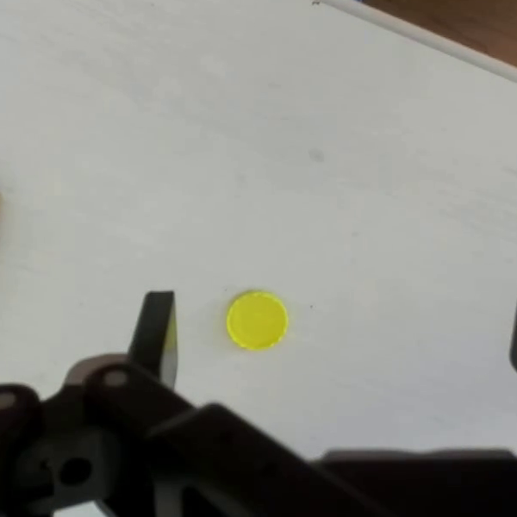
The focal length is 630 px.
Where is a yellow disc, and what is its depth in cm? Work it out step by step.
Pixel: (255, 314)
Opposite edges: (227, 320), (288, 320)
Span in pixels = 288 - 227 = 61 px
Real span ≈ 3.1 cm
Depth = focal length * real span / span in pixels = 630 * 3.1 / 61 = 32.0 cm
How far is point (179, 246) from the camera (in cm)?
31.7
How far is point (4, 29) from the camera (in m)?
0.285
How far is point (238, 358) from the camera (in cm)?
33.5
